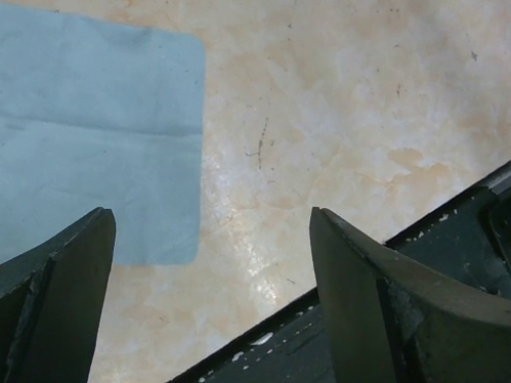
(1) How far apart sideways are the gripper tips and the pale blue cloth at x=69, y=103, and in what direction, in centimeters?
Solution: Left: 7.7 cm
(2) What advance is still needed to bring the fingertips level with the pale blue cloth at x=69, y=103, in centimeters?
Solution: 9.7 cm
